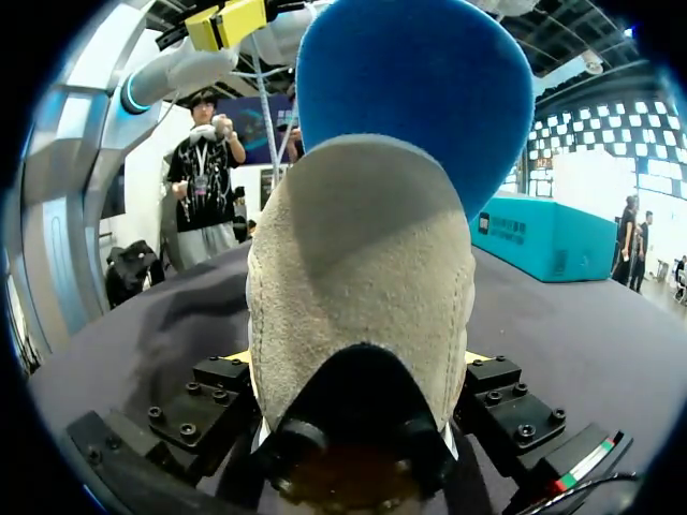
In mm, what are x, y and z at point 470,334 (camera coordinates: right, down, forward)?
(102, 64, 180)

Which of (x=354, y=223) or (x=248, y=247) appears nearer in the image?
(x=354, y=223)

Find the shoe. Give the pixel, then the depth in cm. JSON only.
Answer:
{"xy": [360, 247], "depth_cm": 5.9}

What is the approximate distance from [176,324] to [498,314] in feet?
1.117

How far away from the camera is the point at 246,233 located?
3450 mm

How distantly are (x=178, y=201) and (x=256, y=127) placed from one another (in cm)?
90.6

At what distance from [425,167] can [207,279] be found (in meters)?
0.341

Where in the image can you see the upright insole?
(413, 97)

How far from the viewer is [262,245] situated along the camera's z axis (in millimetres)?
65

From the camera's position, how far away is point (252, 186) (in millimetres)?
4185

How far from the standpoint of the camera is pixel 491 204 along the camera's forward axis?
47.7 cm

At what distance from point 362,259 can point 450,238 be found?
0.028 meters

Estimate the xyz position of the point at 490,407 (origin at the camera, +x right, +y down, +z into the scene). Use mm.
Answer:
(43, 47, 54)

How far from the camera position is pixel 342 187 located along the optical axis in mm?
62

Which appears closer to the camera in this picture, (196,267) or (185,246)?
(196,267)

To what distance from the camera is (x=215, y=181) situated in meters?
1.166

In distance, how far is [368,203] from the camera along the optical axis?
6.1 centimetres

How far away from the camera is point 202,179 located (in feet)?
3.605

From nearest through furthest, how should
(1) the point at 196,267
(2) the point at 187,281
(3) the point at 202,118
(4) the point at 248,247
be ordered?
(2) the point at 187,281 → (1) the point at 196,267 → (4) the point at 248,247 → (3) the point at 202,118
